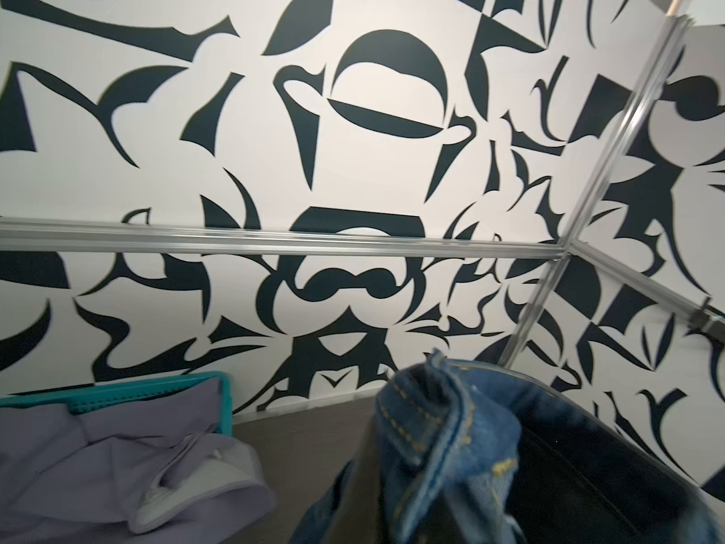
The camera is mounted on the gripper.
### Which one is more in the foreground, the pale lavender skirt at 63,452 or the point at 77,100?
The point at 77,100.

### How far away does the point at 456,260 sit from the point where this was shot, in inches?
29.0in.

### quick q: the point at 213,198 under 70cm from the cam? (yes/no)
Yes.

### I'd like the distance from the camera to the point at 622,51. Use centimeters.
57.6cm.

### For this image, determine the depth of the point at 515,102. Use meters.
0.565m.

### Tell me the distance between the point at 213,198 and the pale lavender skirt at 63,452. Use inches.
18.1in.

